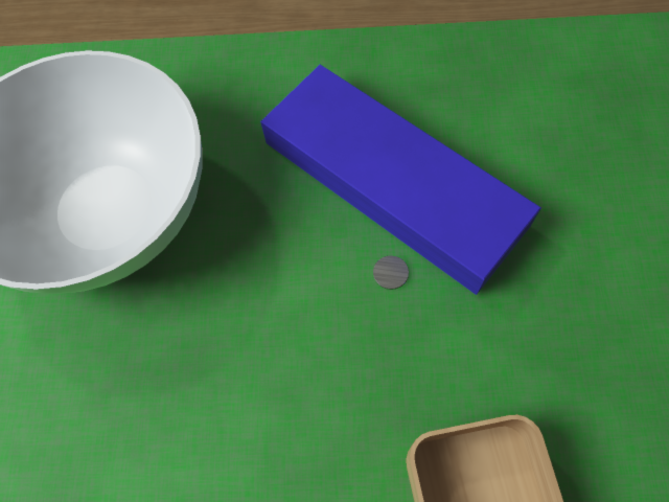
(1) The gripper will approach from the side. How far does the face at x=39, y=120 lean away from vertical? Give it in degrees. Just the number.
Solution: 30
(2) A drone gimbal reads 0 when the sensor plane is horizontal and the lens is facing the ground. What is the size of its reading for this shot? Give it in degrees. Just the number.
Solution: 23
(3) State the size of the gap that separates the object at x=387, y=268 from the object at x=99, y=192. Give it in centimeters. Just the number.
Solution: 12
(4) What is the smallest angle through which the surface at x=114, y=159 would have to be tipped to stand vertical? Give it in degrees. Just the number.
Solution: 77
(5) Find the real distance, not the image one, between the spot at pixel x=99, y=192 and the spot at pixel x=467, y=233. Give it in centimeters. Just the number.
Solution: 25
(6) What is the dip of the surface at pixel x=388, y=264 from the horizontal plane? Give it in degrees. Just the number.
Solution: 0
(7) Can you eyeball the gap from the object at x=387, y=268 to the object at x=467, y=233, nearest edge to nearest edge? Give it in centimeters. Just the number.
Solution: 1
